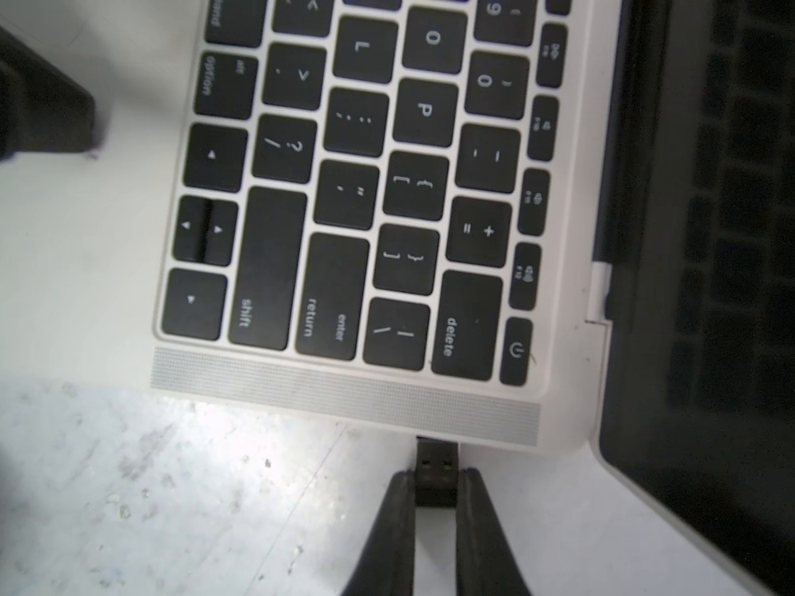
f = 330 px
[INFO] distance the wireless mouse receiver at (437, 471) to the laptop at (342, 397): 3.2 cm
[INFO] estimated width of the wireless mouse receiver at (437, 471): 1.2 cm
